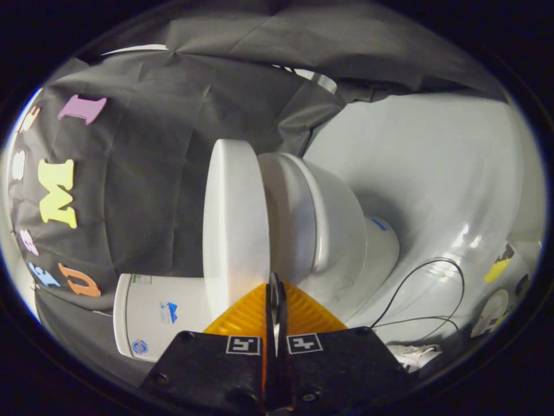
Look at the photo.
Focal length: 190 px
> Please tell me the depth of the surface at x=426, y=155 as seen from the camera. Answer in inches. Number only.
14.8
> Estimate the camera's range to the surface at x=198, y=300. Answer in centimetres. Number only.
45.2
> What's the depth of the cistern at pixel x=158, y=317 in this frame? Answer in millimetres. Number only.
324
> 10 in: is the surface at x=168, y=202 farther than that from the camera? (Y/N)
Y
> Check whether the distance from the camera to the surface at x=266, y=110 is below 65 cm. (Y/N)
N
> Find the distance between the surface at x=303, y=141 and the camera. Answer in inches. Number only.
37.5
